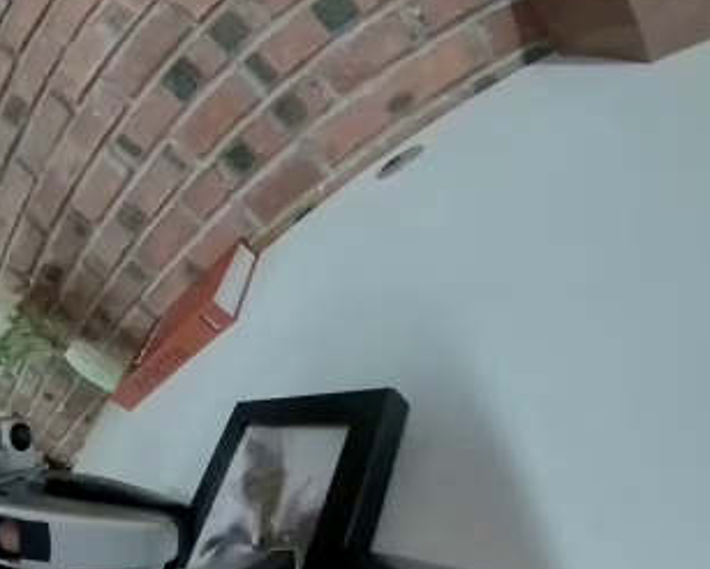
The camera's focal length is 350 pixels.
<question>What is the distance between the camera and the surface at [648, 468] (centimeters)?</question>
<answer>7.3 cm</answer>
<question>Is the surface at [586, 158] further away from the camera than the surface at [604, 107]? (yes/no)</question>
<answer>No</answer>
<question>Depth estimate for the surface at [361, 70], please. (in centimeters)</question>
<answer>40.5 cm</answer>
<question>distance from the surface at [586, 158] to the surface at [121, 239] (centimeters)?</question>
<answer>55.7 cm</answer>
